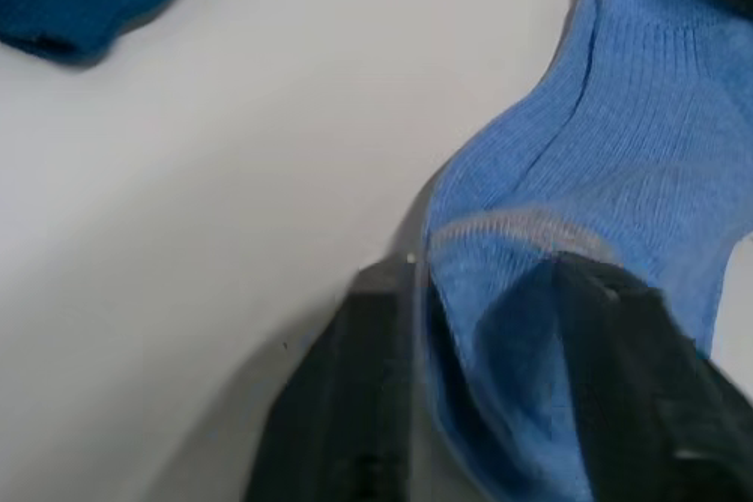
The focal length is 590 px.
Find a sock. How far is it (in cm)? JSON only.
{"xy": [680, 117], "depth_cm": 18.2}
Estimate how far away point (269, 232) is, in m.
0.12
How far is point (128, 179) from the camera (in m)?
0.11
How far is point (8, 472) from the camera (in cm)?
8.1
